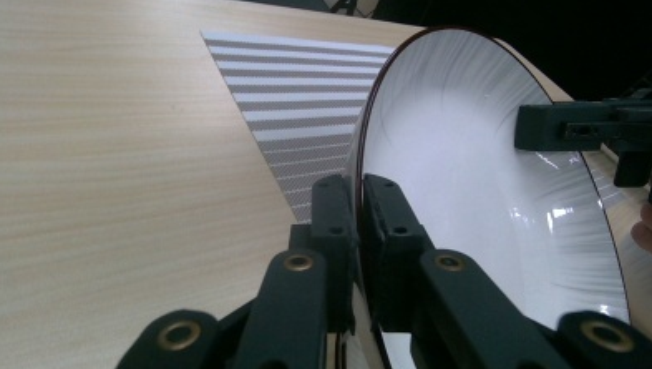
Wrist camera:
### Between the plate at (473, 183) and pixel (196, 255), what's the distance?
15.7 centimeters.

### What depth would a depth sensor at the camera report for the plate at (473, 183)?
19.6 centimeters.

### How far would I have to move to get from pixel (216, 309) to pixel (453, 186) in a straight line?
13.9 centimeters.

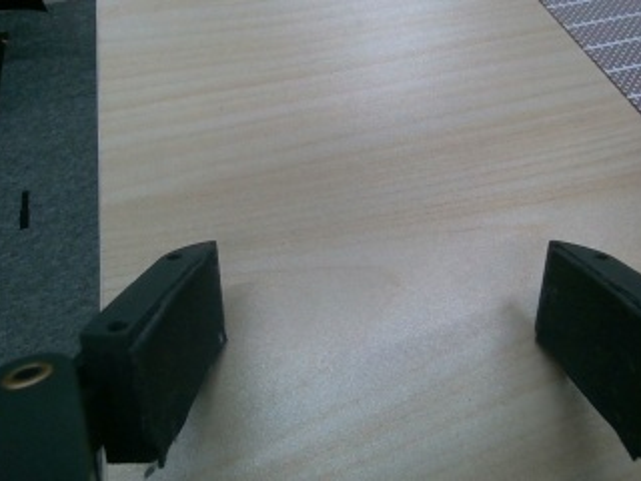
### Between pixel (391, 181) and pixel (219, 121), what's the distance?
5.8 centimeters.

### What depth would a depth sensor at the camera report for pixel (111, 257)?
11.6 centimeters.

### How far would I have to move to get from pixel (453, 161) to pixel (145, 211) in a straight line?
8.9 centimeters.

